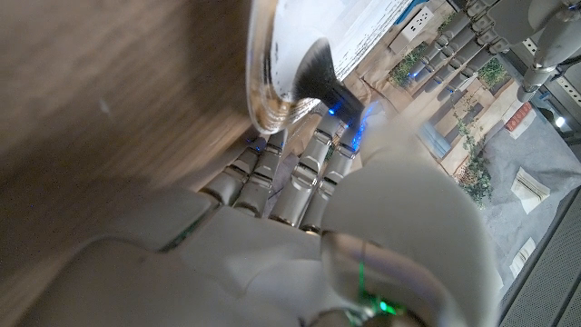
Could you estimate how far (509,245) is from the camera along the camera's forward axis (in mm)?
695

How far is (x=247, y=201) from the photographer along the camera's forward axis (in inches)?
4.16

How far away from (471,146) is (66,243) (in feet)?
3.225

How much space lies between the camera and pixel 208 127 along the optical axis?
99 mm

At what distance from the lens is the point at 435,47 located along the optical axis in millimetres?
318

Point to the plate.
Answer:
[313, 36]

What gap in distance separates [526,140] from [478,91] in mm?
252

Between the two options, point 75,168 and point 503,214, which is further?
point 503,214

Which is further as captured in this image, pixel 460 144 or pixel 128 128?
pixel 460 144

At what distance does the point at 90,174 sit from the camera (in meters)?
0.061

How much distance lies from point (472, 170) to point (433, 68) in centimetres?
56.4

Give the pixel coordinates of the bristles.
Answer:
(318, 78)

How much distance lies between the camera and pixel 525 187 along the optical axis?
72.9 centimetres

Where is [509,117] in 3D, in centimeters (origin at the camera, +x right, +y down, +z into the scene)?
(82.5, -18.7, 77.2)

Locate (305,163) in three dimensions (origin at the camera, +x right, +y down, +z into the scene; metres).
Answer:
(0.007, -0.004, 0.125)

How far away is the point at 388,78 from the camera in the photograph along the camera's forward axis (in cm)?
72.9

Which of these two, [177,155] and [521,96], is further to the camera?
[521,96]

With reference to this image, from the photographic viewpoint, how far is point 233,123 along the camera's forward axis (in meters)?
0.121

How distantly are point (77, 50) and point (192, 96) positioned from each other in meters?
0.036
